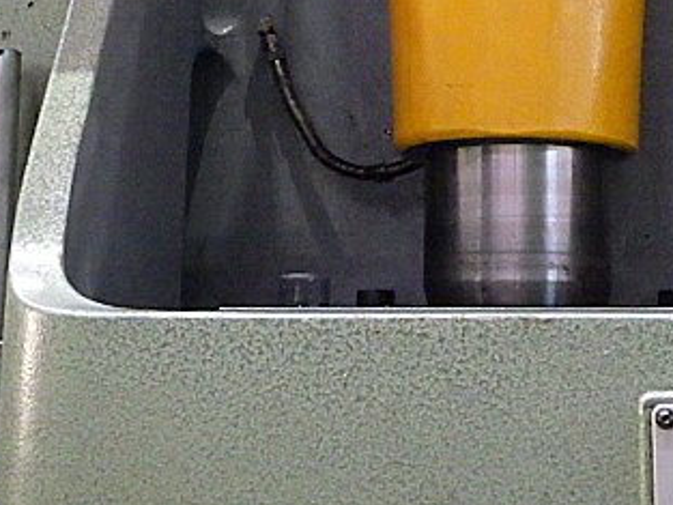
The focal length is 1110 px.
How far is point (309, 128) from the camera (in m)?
0.783
